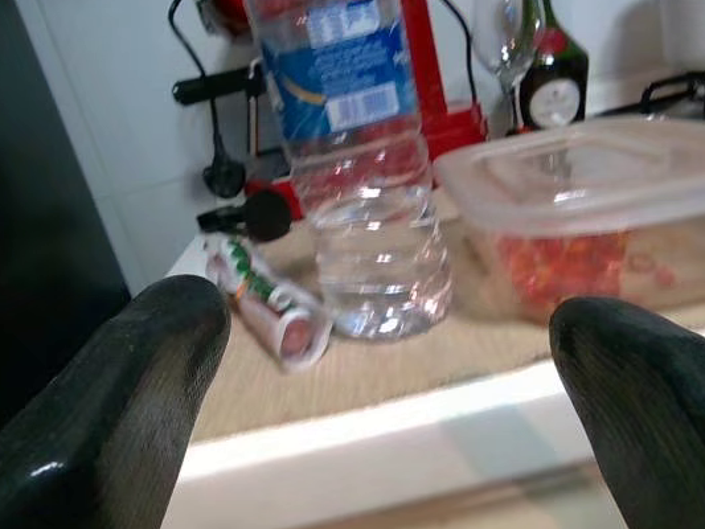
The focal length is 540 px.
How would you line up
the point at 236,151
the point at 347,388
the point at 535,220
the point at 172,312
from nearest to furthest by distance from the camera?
the point at 172,312 < the point at 535,220 < the point at 347,388 < the point at 236,151

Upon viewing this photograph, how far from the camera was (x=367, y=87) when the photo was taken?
203 millimetres

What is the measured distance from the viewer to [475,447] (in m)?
0.198

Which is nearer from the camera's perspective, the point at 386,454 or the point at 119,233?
the point at 386,454

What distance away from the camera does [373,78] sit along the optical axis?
0.667 feet

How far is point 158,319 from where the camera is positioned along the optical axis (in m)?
0.076

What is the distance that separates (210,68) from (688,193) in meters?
0.595

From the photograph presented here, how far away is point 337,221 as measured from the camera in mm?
233

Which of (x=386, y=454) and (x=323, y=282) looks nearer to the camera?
(x=386, y=454)

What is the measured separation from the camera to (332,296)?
0.828 feet

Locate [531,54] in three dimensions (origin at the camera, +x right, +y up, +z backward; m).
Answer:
(0.199, 0.233, -0.601)

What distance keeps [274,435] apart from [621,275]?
14.9 cm

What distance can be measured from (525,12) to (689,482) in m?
0.632

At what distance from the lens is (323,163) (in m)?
0.219

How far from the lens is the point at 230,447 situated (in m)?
0.205

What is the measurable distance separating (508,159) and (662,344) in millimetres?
271

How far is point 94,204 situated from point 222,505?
0.611m

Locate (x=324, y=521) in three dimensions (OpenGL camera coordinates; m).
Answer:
(-0.011, -0.098, -0.205)

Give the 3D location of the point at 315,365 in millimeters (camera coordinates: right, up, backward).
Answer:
(-17, -46, -245)

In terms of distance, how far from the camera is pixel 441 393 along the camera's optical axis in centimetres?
20.6

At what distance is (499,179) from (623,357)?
9.16 inches

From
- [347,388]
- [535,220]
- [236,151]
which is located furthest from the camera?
[236,151]

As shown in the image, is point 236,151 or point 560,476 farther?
point 236,151
